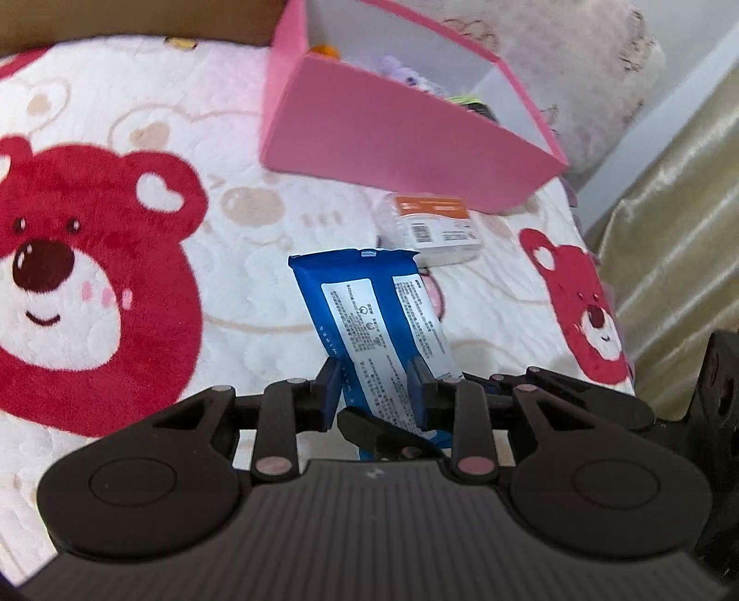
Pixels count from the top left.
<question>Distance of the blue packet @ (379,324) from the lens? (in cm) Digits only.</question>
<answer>18</answer>
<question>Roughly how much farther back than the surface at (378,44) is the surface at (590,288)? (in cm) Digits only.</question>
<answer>8</answer>
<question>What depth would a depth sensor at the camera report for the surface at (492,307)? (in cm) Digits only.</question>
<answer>31</answer>
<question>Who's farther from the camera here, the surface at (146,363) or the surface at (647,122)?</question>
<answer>surface at (647,122)</answer>
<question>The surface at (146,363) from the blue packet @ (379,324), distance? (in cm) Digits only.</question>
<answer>13</answer>
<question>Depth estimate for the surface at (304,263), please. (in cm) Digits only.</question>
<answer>17</answer>
